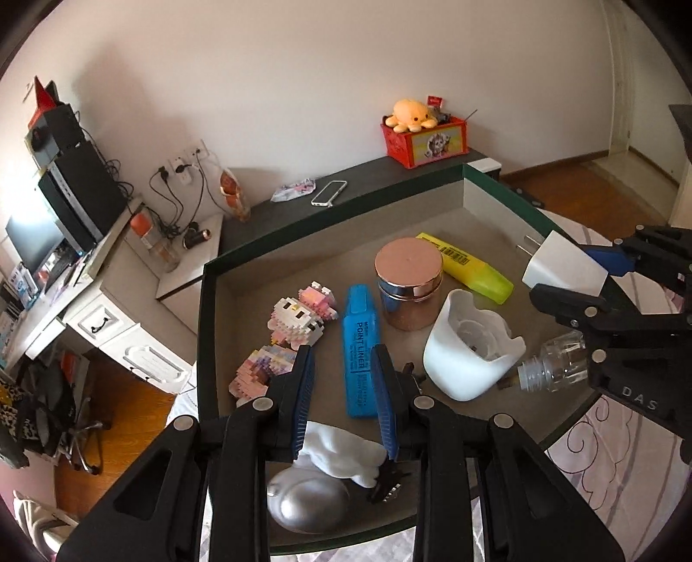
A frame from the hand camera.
Operator: Could you estimate how far the spot at (x=210, y=211) is from the camera?
A: 66 cm
B: 257 cm
C: 164 cm
D: 104 cm
Robot: D
Operator: does the spot at (x=283, y=363) sit further than 30 cm away from the lens
A: No
B: Yes
Robot: A
Operator: So how far is the spot at (x=461, y=171) from the spot at (x=210, y=211)?
A: 395 cm
B: 108 cm
C: 56 cm
D: 207 cm
Robot: B
Operator: So how much further back is the spot at (x=155, y=339) than the spot at (x=270, y=325), then?
A: 25 cm
B: 80 cm
C: 54 cm
D: 37 cm
Robot: C
Operator: Which of the spot at (x=306, y=509) and the spot at (x=461, y=171) is at the front, depth-wise?
A: the spot at (x=306, y=509)
B: the spot at (x=461, y=171)
Robot: A
Operator: does the spot at (x=535, y=405) sit further than 6 cm away from the lens
A: No
B: Yes
Robot: B
Operator: How far is the spot at (x=535, y=405) to the spot at (x=155, y=339)?
A: 45 cm
B: 99 cm
Robot: B
